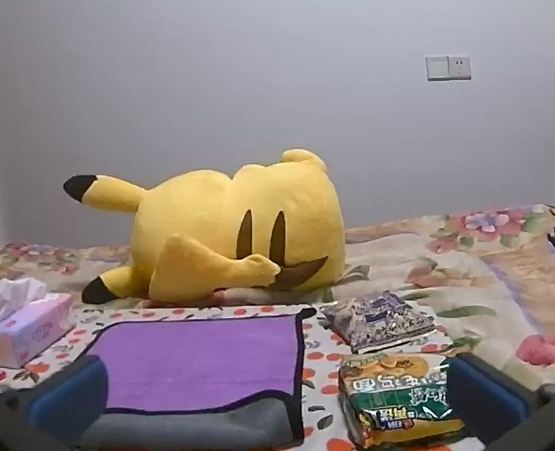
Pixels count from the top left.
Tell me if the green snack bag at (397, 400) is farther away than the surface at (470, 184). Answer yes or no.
no
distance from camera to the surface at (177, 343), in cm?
roughly 67.2 cm
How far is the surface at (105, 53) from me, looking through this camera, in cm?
roughly 192.9 cm
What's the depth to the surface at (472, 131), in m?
roughly 1.855 m
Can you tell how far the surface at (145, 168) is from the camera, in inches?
roughly 79.4 in
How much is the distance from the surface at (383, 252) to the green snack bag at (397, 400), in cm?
roughly 64.1 cm
